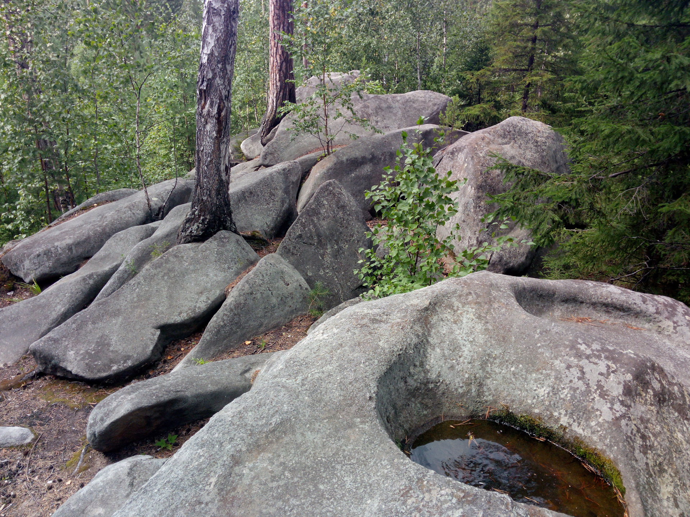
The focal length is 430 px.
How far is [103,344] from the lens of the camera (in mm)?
5484

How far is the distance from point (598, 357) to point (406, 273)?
2.14 m

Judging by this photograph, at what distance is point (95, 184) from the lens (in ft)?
37.6

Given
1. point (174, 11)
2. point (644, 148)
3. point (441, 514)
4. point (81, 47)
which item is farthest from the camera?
point (174, 11)

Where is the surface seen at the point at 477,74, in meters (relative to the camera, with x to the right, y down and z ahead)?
(3.96, -5.53, 12.81)

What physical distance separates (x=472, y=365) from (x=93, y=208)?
9.58 metres

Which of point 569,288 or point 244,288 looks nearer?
point 569,288

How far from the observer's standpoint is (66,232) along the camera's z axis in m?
8.35

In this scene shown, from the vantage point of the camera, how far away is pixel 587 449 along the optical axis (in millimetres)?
2396

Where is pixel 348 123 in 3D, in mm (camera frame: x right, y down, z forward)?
(73, -3243, 10258)

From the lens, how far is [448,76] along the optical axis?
15.9 m

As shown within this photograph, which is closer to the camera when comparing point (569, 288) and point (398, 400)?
point (398, 400)

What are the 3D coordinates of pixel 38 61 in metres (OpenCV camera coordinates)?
(-6.63, -4.27, 9.23)

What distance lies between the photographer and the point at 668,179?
4.21 metres

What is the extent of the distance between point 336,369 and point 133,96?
1076cm

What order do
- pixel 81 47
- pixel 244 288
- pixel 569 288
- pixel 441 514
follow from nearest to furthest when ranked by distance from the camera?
pixel 441 514 → pixel 569 288 → pixel 244 288 → pixel 81 47

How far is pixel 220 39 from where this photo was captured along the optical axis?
20.3ft

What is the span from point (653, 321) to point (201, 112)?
608 cm

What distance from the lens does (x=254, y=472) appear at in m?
1.96

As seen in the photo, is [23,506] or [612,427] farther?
[23,506]

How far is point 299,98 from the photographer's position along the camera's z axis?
39.5ft

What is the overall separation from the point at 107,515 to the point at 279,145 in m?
8.53

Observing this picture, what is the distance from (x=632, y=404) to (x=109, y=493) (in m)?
3.40
